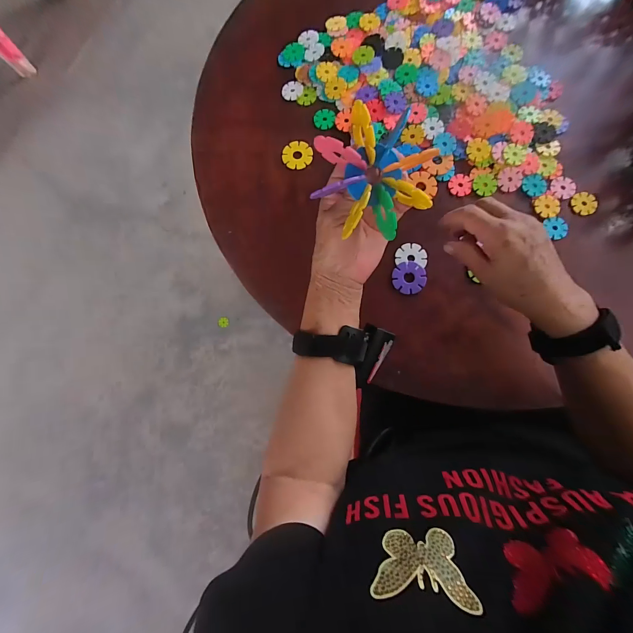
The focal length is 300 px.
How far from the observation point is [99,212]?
102.8 cm

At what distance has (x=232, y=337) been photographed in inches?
36.88

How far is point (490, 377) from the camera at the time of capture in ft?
1.16

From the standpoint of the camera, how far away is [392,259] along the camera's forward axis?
39.6cm

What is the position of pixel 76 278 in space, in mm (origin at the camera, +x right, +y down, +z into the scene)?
(-767, -120, 955)

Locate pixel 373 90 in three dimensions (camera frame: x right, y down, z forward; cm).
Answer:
(8.1, -32.2, 42.7)

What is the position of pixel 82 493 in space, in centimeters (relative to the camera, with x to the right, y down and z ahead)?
(-68.1, 51.4, 87.0)

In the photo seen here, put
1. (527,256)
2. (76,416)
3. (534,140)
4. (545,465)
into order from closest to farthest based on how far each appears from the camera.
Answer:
(527,256), (545,465), (534,140), (76,416)

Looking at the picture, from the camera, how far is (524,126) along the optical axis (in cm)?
40.2

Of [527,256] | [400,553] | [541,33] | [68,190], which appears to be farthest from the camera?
[68,190]

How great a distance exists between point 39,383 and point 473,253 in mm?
1167

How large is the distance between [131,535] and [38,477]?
311mm

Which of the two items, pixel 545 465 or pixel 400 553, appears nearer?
pixel 400 553

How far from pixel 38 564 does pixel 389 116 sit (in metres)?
1.36

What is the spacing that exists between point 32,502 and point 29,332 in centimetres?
47.7

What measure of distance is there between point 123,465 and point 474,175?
1116mm

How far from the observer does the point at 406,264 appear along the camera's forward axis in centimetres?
39.1

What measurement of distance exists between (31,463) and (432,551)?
1141 mm

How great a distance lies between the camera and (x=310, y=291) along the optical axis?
295 mm

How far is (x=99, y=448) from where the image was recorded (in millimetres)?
885

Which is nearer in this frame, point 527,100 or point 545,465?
point 545,465

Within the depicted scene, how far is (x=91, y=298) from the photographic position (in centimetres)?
94.9

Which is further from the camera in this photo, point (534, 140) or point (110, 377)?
point (110, 377)
